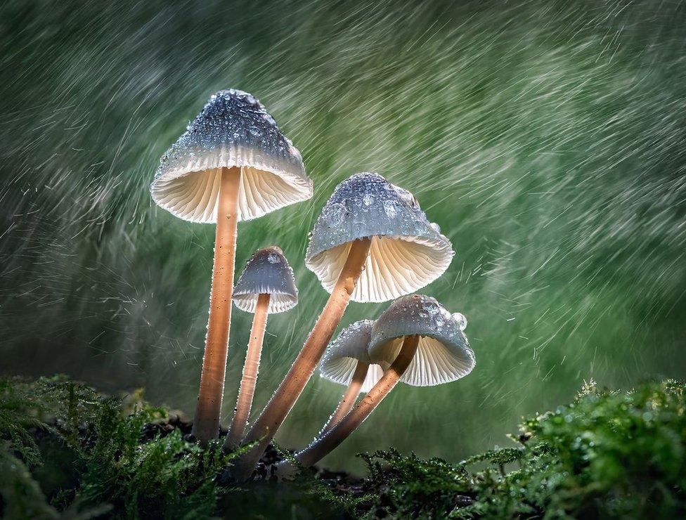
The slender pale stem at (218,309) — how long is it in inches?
2.0 inches
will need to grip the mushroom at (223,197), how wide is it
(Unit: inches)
1.1 inches
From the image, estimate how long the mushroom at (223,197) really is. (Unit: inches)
2.5 inches
